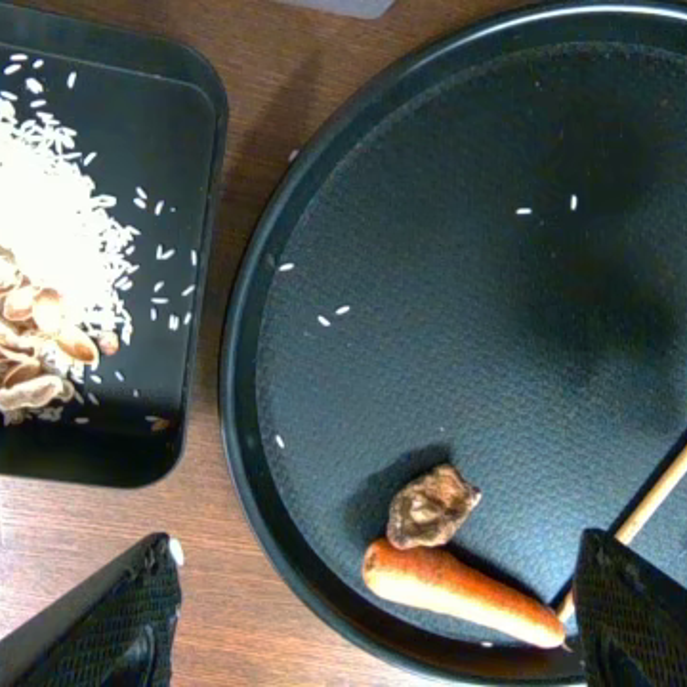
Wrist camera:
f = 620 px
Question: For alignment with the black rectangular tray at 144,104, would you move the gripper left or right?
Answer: left

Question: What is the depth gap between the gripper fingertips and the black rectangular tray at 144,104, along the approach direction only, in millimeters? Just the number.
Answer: 219

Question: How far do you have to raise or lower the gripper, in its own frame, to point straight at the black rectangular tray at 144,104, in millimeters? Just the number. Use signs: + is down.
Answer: -48

